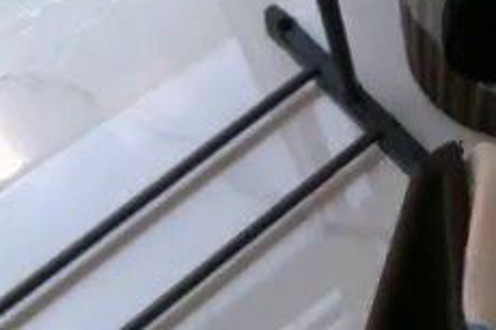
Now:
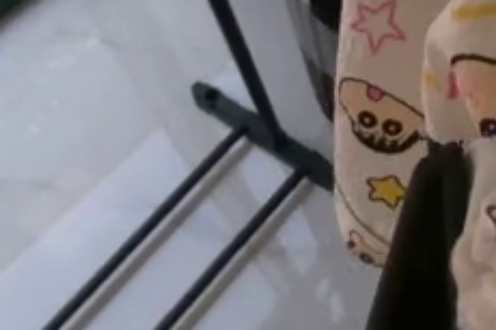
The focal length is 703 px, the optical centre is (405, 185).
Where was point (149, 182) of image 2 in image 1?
[201, 112]
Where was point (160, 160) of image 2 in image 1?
[218, 89]
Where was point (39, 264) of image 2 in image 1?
[64, 182]
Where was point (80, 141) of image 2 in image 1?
[135, 49]
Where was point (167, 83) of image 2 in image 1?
out of view
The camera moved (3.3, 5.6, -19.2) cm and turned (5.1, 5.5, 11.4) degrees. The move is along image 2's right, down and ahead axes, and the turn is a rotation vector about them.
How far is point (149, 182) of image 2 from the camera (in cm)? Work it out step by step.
In image 1: (201, 112)
Lens distortion: small
With the camera's turn undone = (201, 112) rotated by (-5.1, -5.5, -11.4) degrees = (122, 223)
Disparity in y = 223 - 182 = 41 px
Pixels from centre = 223 - 185 = 38 px
Depth = (focal length × move down - pixels from centre × move ahead) / disparity = (703 × 5.6 - 38 × (-19.2)) / 41 = (3936.8 - (-729.6)) / 41 = 4666.4 / 41 = 113.8 cm
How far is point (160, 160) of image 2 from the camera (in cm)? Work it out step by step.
In image 1: (218, 89)
Lens distortion: small
With the camera's turn undone = (218, 89) rotated by (-5.1, -5.5, -11.4) degrees = (136, 196)
Disparity in y = 196 - 160 = 36 px
Pixels from centre = 196 - 185 = 11 px
Depth = (focal length × move down - pixels from centre × move ahead) / disparity = (703 × 5.6 - 11 × (-19.2)) / 36 = (3936.8 - (-211.2)) / 36 = 4148 / 36 = 115.2 cm
